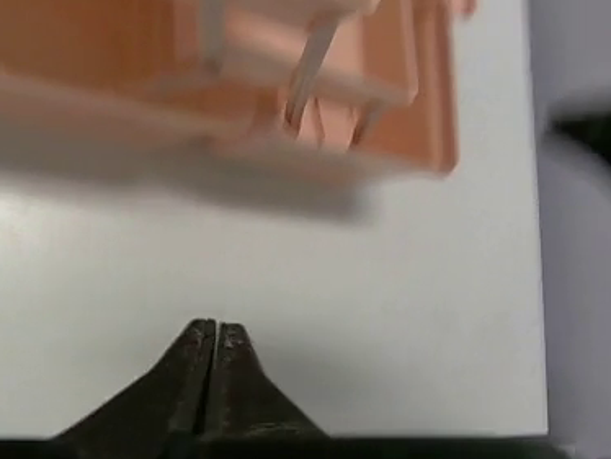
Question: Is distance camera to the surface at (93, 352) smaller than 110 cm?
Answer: yes

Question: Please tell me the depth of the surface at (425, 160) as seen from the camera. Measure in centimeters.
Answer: 59.2

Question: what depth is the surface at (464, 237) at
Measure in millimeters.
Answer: 775

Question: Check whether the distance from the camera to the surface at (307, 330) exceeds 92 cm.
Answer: no

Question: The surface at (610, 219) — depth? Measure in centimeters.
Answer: 88.0

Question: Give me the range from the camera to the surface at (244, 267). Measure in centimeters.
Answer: 54.2

